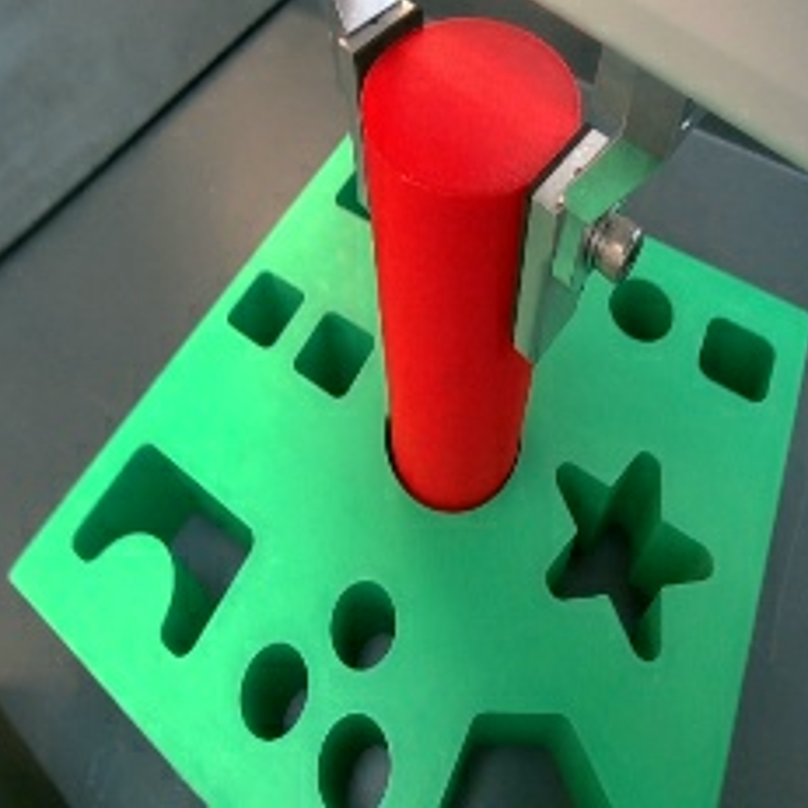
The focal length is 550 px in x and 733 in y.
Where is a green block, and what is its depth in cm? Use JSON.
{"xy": [501, 613], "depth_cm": 17.9}
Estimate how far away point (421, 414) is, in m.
0.166
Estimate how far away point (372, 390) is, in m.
0.221
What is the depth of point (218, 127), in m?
0.378
